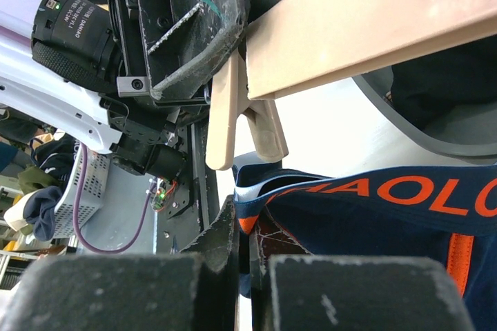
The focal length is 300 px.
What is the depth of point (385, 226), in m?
0.130
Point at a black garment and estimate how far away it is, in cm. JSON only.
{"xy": [478, 72], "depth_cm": 24.4}
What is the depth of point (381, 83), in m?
0.320
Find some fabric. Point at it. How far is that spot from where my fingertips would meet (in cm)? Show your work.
Where the fingertips would meet: at (245, 200), depth ≈ 15.0 cm
Fabric: at (35, 181), depth ≈ 72.4 cm
Forward = object depth - fingertip depth = 72.4 - 15.0 = 57.4 cm
Right of the fingertips ≈ -51.9 cm
Down from the fingertips ≈ 1.8 cm
Distance = √(forward² + right² + down²) = √(57.4² + (-51.9)² + 1.8²) = 77.4 cm
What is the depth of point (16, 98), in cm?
36.0
